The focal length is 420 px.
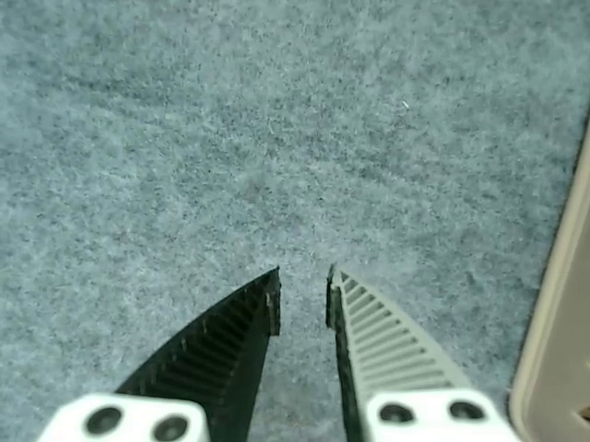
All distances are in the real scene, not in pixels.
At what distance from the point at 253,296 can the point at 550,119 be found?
4.54 inches

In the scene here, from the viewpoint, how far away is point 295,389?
0.490 feet

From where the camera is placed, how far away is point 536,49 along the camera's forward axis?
0.139 meters

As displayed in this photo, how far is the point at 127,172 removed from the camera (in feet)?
0.480

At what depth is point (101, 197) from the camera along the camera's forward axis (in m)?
0.147

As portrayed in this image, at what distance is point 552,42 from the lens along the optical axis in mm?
139

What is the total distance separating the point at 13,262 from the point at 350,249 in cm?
12.1

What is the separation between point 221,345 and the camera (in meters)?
0.099

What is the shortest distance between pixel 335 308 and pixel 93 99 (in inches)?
4.26

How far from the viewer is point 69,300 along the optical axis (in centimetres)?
15.1

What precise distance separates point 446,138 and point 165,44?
10.1cm

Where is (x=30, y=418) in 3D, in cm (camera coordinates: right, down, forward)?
(-9.8, 7.4, 15.4)

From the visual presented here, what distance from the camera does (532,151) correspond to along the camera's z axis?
0.142m

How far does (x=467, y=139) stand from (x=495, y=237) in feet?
0.115

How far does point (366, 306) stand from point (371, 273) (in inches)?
1.54

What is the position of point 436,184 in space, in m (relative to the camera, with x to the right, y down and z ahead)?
(0.049, -0.013, 0.144)

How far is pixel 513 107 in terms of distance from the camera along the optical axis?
141 mm

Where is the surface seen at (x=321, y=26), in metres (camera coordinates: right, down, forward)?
(0.009, -0.065, 0.140)
